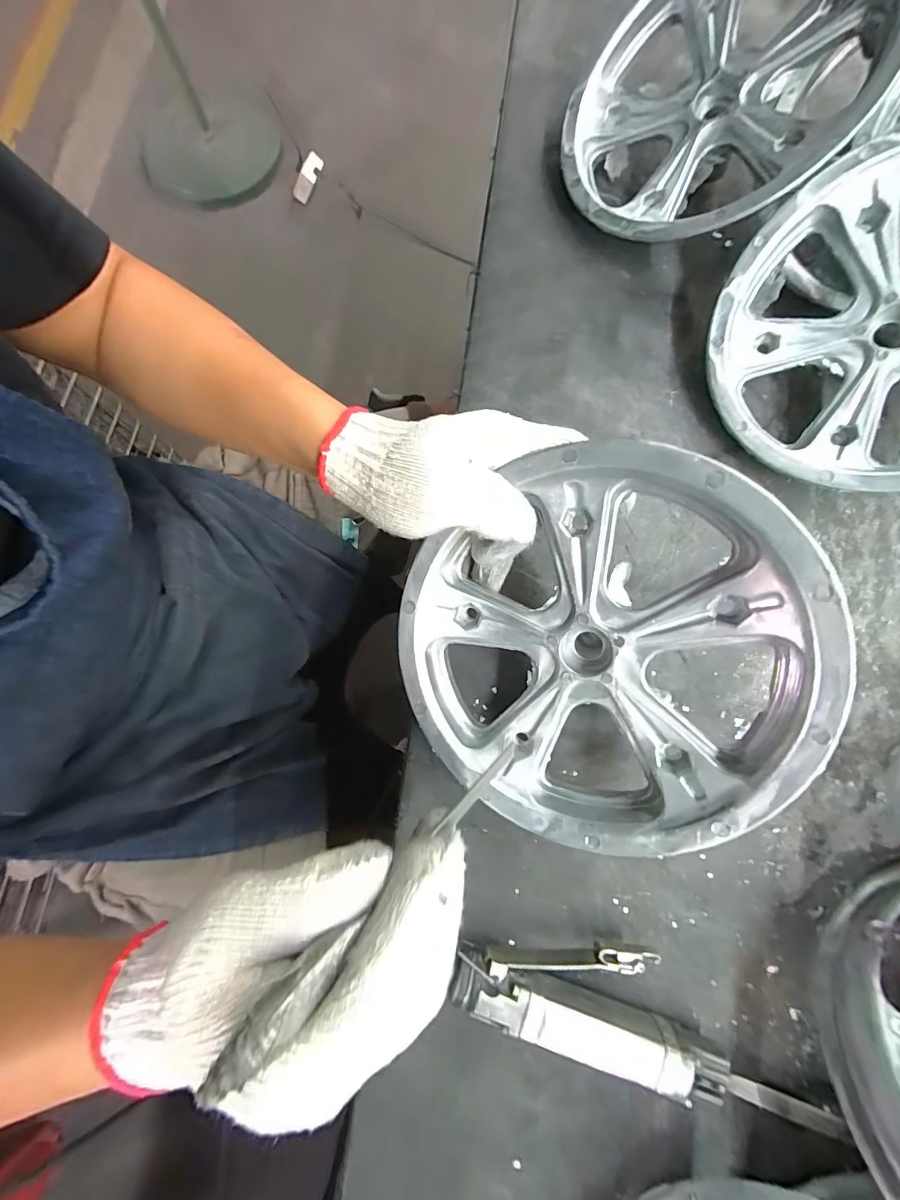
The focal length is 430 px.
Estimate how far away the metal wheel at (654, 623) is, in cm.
23.6
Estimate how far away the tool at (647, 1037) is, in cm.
24.8
